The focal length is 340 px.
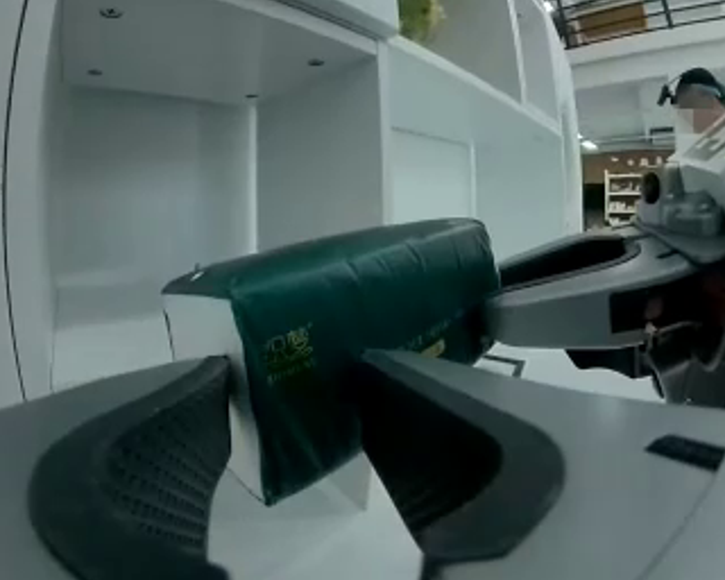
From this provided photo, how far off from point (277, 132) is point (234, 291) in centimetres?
35.6

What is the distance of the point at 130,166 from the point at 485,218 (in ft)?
2.835

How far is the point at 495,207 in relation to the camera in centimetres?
90.7

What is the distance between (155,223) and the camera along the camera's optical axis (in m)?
0.361

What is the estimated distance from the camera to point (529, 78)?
28.75 inches

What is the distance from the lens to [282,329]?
0.319 feet

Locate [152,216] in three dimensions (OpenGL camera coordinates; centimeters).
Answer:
(-25.2, 8.0, -35.7)

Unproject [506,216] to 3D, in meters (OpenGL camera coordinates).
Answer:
(0.387, 0.180, -0.893)

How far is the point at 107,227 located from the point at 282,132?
0.241m

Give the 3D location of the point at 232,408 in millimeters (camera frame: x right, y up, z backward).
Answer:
(-38, -38, -101)

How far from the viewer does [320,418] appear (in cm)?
10.9

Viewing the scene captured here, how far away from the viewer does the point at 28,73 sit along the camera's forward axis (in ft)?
0.302

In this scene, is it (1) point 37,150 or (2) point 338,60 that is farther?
(2) point 338,60

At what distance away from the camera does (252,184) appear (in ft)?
1.444

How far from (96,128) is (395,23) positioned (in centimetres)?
34.3

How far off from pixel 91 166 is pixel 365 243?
362 mm

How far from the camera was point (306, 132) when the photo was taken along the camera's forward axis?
0.341 meters

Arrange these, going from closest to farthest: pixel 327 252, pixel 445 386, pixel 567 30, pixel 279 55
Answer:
pixel 445 386
pixel 327 252
pixel 279 55
pixel 567 30

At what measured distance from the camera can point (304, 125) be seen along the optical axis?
0.342 metres

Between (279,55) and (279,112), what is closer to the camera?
(279,55)

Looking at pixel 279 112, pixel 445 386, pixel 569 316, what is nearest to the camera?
pixel 445 386

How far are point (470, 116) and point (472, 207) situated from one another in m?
0.398

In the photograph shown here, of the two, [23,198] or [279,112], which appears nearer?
[23,198]
